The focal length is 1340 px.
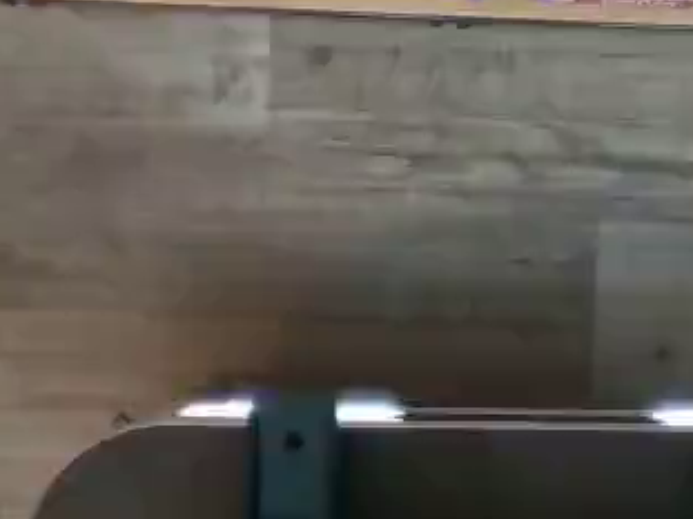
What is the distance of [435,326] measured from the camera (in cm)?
101.6

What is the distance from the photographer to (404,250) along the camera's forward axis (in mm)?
1017

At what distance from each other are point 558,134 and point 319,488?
444mm

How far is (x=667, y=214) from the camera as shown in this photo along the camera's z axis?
99.7cm

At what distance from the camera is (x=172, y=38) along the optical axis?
1.03 m

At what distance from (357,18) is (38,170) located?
268 mm

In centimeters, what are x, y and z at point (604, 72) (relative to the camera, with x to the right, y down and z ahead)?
(19.5, -14.1, 99.9)

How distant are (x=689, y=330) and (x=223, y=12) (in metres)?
0.43

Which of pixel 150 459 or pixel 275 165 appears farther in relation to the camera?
pixel 275 165

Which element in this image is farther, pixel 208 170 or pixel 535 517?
pixel 208 170

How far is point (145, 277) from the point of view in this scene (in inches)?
40.79

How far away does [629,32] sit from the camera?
0.99 metres

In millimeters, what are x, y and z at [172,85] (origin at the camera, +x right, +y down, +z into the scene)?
(-132, -132, 1031)

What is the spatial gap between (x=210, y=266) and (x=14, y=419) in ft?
0.62

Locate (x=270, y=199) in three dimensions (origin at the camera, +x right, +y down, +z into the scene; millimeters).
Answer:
(-58, -46, 1026)

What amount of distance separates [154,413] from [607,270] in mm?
360

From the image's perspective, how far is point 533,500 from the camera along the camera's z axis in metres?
0.67

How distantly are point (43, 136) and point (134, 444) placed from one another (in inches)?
16.41

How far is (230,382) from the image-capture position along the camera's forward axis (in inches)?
40.64

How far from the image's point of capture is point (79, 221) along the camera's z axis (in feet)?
3.41

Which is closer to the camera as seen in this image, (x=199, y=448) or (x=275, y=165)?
(x=199, y=448)
